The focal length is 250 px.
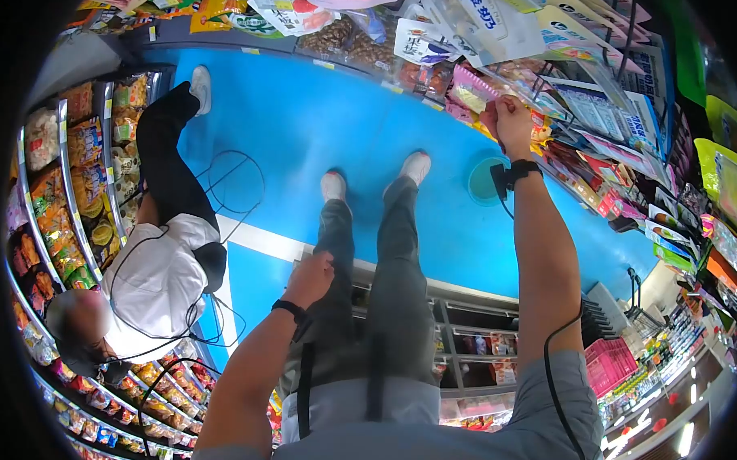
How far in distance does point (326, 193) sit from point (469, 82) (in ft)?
2.674

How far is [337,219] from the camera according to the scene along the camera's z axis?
106.7 cm

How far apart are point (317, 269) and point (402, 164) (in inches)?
27.94

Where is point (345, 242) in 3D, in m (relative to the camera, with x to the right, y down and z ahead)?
(-0.094, 0.053, 1.022)

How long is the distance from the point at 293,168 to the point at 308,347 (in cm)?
88.9

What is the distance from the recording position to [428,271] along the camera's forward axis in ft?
5.346

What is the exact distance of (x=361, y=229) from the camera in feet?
4.235

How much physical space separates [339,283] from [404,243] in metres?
0.258

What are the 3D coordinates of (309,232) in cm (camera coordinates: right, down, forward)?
(-30.4, 1.4, 126.2)

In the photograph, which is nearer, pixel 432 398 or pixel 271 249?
pixel 432 398

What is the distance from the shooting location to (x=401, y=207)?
957 millimetres

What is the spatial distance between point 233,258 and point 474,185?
1.493m

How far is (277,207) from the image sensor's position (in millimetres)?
1242

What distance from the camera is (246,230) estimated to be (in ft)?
5.076

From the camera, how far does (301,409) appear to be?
0.409m

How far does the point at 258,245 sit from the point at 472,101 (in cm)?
135.6

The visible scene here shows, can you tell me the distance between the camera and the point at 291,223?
1270mm

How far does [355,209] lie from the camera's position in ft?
4.019

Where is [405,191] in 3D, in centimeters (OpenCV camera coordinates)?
(15.3, -15.7, 100.9)
